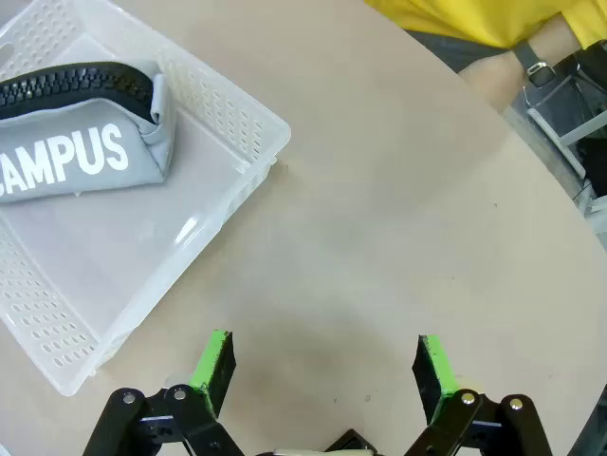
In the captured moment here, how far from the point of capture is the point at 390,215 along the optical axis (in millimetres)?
286

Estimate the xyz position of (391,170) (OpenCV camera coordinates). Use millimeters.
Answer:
(76, -56, 293)

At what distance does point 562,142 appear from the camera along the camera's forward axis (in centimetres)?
122.5

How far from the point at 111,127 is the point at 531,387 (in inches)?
17.19

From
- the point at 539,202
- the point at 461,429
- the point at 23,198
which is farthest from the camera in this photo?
the point at 539,202

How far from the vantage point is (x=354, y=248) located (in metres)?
0.277

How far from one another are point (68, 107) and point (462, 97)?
354 mm

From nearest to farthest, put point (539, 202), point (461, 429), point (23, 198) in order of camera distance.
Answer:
point (461, 429)
point (23, 198)
point (539, 202)

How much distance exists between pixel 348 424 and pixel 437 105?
0.306 m

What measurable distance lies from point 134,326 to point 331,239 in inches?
6.44

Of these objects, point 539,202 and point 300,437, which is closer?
point 300,437

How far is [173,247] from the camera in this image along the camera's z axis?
260mm

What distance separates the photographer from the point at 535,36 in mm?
284

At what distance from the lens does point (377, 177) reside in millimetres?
290

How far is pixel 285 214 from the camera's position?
0.904ft

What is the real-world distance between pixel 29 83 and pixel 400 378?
1.159ft

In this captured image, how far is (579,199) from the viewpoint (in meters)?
1.206

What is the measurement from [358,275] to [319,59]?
0.207 m

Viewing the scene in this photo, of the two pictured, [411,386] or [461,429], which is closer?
[461,429]

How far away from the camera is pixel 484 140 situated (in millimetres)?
312

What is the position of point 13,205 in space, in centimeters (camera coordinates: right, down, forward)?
(-28.0, -2.7, 24.6)

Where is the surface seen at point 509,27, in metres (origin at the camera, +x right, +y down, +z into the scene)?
(0.233, -0.235, 0.291)

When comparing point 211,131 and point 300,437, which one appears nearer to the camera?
point 300,437
